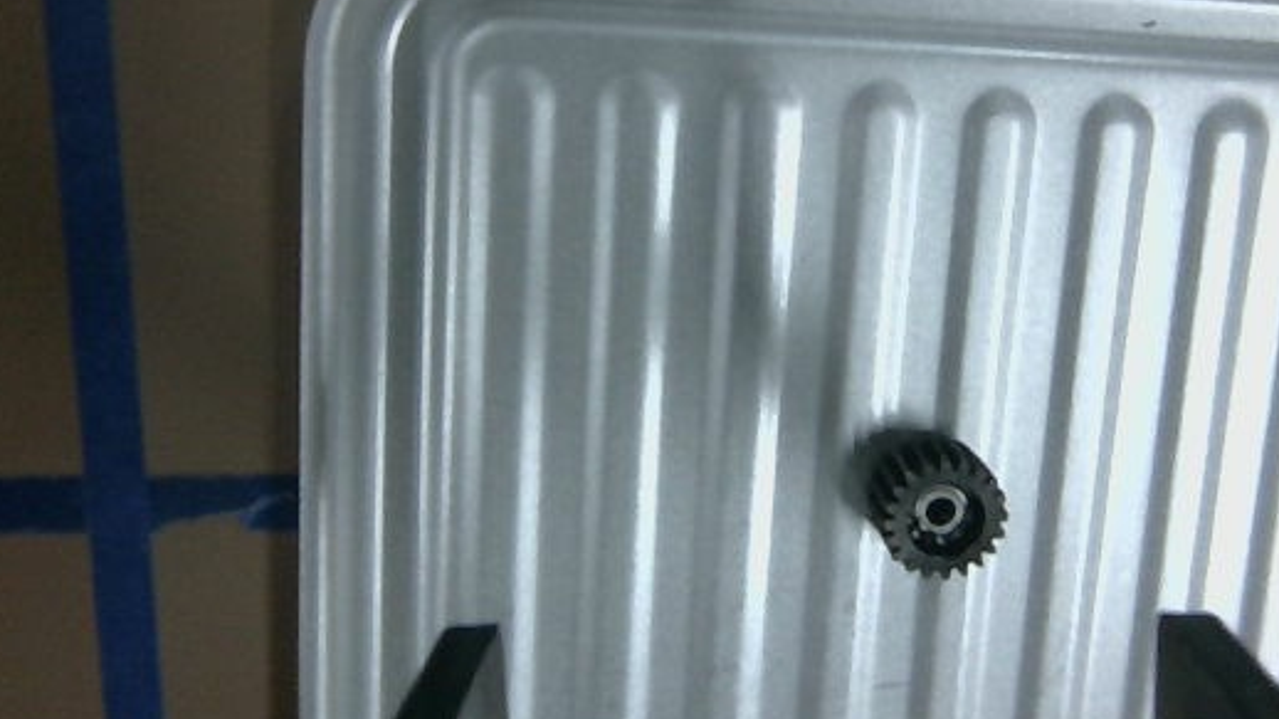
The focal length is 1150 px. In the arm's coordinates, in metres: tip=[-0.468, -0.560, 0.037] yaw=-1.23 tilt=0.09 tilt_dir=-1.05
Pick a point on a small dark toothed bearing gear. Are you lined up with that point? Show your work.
Small dark toothed bearing gear: at (939, 507)
Going straight down, the gripper lands at: (785, 542)
Error right in the picture ≈ 0.026 m
Error up in the picture ≈ 0.007 m
Picture right, in the arm's axes = (cos(yaw), sin(yaw)) = (cos(-1.23), sin(-1.23)) = (0.334, -0.942)
Picture up, in the arm's axes = (-sin(yaw), cos(yaw)) = (0.942, 0.334)
Move = error right × picture right + error up × picture up = 0.026 × (0.334, -0.942) + 0.007 × (0.942, 0.334) = (0.015, -0.022) m
New position = tip + move = (-0.468, -0.560) + (0.015, -0.022) = (-0.453, -0.582) m
Length of the move = √(0.015² + (-0.022)²) = 0.027 m
Lined up (within 0.02 m)? 0.027 ≥ 0.02, so no
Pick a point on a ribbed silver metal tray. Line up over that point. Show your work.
Ribbed silver metal tray: at (697, 189)
Going straight down, the gripper lands at: (785, 542)
Error right in the picture ≈ -0.014 m
Error up in the picture ≈ 0.062 m
Picture right, in the arm's axes = (cos(yaw), sin(yaw)) = (cos(-1.23), sin(-1.23)) = (0.334, -0.942)
Picture up, in the arm's axes = (-sin(yaw), cos(yaw)) = (0.942, 0.334)
Move = error right × picture right + error up × picture up = -0.014 × (0.334, -0.942) + 0.062 × (0.942, 0.334) = (0.054, 0.034) m
New position = tip + move = (-0.468, -0.560) + (0.054, 0.034) = (-0.414, -0.526) m
Length of the move = √(0.054² + 0.034²) = 0.064 m
Lined up before the move (within 0.02 m)? 0.064 ≥ 0.02, so no
